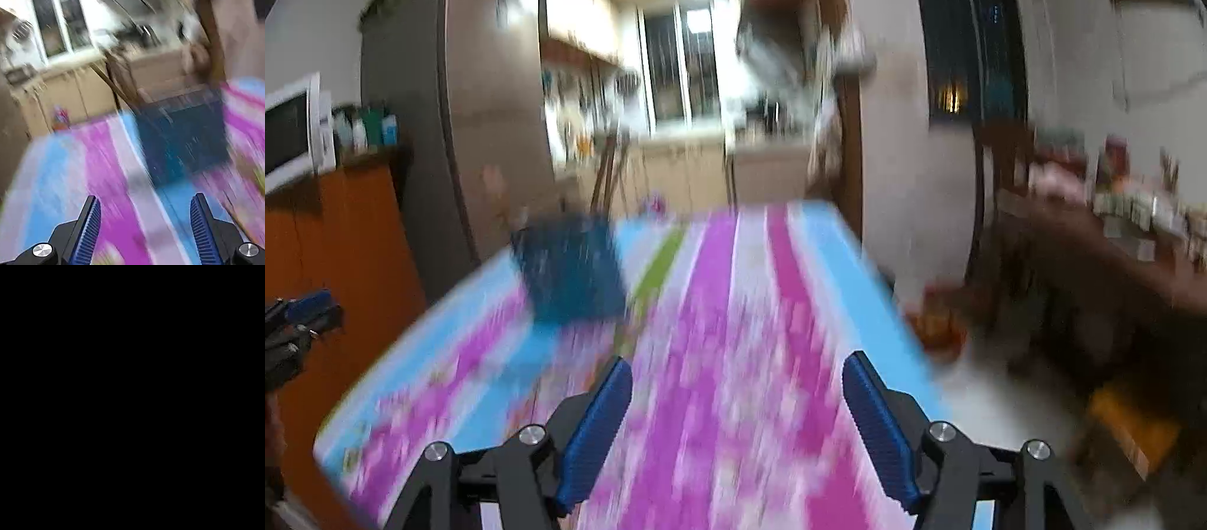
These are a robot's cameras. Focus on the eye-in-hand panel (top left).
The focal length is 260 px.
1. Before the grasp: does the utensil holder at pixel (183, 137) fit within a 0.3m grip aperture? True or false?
true
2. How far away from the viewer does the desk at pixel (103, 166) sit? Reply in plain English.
The estimated depth of the desk at pixel (103, 166) from the camera is 53.5cm.
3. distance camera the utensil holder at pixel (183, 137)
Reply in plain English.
The z-distance from the camera to the utensil holder at pixel (183, 137) is 39.1cm.
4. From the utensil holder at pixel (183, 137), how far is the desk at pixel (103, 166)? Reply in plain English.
The distance from the utensil holder at pixel (183, 137) to the desk at pixel (103, 166) is 21.3cm.
